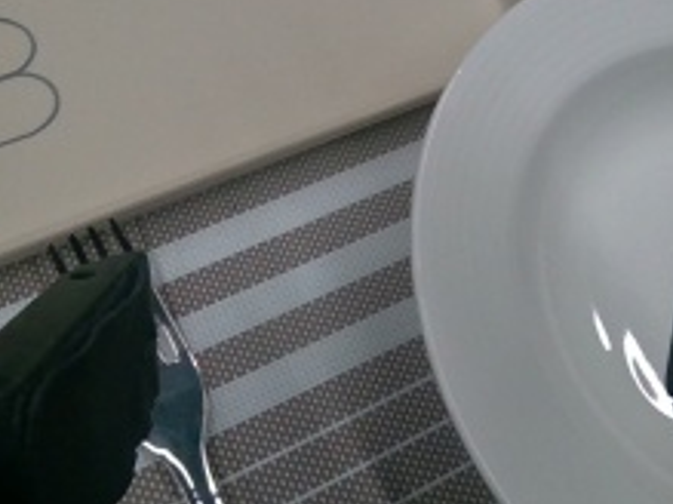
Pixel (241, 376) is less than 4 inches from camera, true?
no
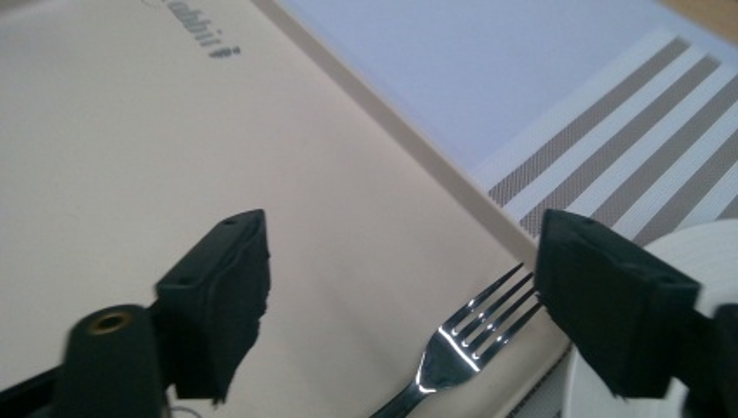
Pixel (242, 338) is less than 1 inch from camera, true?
no
